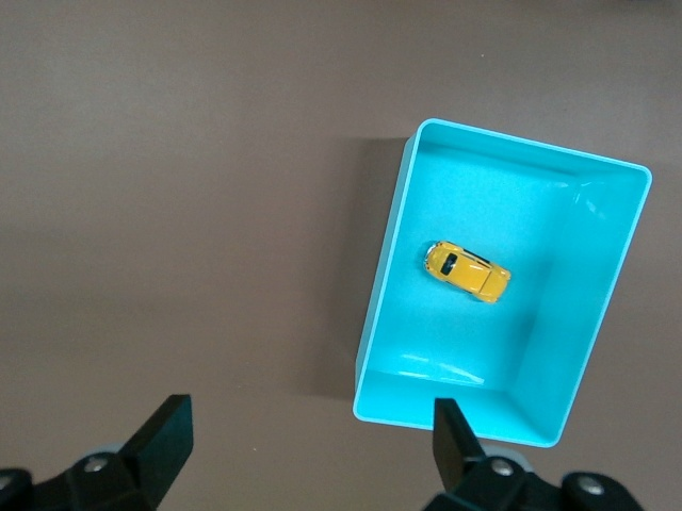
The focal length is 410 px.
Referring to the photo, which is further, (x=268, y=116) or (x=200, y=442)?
(x=200, y=442)

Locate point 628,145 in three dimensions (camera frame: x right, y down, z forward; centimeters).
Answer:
(34.6, -13.6, 49.6)

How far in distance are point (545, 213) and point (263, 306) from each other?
368 mm

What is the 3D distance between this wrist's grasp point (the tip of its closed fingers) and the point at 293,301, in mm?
362

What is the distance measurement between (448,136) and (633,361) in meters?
0.417

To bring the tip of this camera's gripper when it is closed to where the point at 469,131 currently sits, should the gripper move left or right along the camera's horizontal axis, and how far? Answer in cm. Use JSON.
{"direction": "right", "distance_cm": 13.0}

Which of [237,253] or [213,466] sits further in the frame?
[213,466]

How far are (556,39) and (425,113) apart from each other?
0.558 feet

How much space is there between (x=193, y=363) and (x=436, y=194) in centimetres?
37.6

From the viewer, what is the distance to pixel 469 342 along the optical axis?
21.34 inches

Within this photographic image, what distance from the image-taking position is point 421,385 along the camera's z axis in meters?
0.538

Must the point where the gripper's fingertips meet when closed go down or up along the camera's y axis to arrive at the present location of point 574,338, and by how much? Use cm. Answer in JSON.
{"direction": "down", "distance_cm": 2.9}

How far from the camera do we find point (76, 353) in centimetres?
52.3

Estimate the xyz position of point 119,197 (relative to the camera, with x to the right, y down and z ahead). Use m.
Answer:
(-0.264, -0.071, 0.483)

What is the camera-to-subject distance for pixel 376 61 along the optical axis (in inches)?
18.27

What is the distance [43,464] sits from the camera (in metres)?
0.556

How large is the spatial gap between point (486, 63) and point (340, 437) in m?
0.510

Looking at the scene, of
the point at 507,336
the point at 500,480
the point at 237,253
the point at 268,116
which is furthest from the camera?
the point at 507,336

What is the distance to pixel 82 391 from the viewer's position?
535 millimetres

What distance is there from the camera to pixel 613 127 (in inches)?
19.34

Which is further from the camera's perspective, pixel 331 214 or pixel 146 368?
pixel 146 368

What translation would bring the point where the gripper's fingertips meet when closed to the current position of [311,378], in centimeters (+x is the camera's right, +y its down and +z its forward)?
(-3.2, 10.1, 38.2)

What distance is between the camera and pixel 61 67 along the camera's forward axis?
450mm

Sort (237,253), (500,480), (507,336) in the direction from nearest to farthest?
1. (500,480)
2. (237,253)
3. (507,336)

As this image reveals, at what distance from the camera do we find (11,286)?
0.501m

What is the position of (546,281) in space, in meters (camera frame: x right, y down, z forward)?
(0.255, 0.031, 0.517)

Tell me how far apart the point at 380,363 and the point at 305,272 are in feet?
0.521
